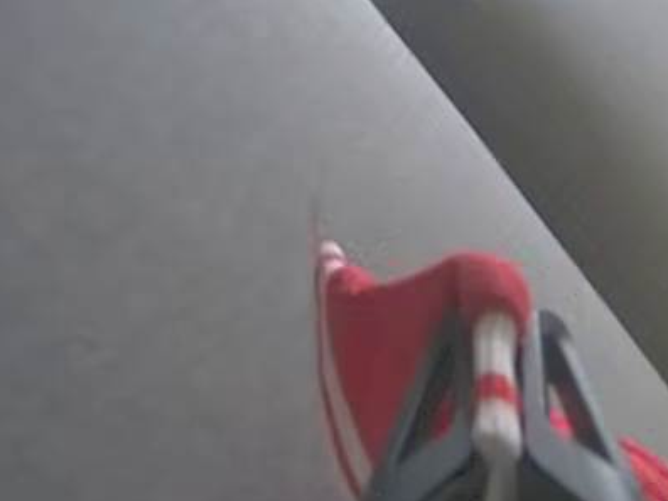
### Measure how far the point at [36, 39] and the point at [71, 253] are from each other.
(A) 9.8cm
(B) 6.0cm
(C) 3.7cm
(B)

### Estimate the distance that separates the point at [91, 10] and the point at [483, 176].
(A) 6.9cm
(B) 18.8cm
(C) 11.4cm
(B)

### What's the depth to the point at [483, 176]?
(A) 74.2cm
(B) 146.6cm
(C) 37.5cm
(C)

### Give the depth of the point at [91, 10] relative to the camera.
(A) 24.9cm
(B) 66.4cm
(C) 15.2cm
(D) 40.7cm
(A)

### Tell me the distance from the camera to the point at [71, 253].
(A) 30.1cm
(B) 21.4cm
(B)

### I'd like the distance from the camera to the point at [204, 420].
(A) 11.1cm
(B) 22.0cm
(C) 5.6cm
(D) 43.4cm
(B)

